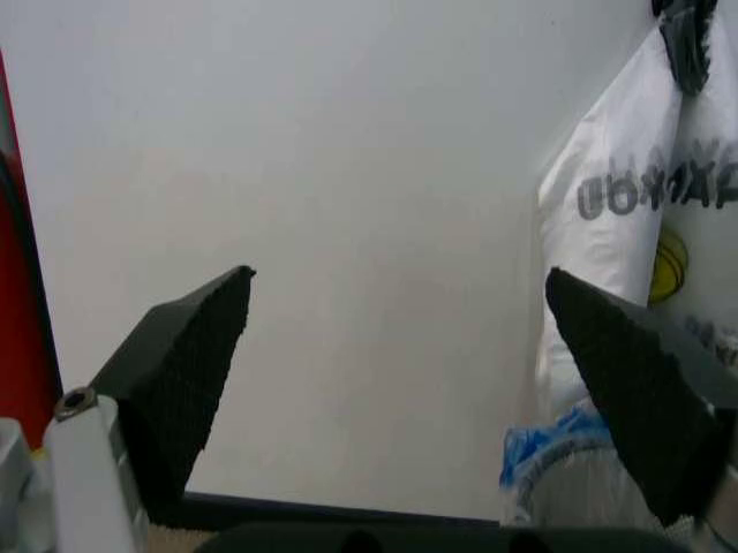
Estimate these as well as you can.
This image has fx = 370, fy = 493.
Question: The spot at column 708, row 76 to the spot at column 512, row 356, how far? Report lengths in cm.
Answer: about 30.1 centimeters

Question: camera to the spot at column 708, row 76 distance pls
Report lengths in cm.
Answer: about 38.3 centimeters

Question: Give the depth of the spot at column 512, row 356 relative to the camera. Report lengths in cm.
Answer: about 48.4 centimeters

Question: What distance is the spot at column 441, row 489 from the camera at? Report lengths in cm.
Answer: about 53.1 centimeters

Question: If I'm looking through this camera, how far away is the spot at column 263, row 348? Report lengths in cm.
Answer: about 50.6 centimeters

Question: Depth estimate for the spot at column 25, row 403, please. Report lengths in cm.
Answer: about 54.1 centimeters

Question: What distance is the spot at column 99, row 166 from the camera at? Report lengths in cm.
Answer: about 47.1 centimeters

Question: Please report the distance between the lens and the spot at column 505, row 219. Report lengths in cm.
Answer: about 45.2 centimeters

